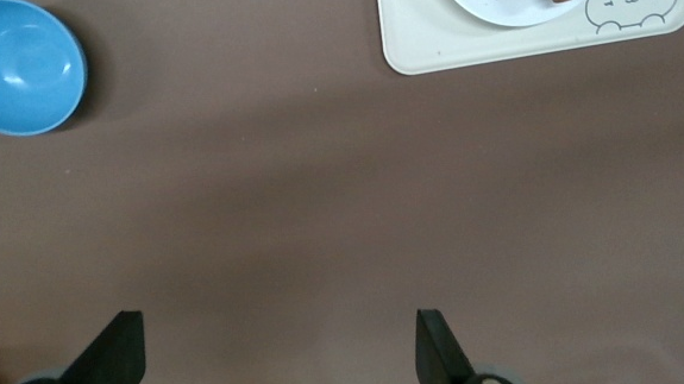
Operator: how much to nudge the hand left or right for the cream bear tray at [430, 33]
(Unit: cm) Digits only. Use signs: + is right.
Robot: 14.6
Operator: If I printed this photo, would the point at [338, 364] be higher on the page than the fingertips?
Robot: no
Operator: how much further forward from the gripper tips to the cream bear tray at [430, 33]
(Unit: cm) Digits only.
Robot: 37.8
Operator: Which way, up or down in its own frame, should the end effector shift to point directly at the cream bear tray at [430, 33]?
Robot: up
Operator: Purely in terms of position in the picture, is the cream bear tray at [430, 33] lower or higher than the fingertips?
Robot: higher
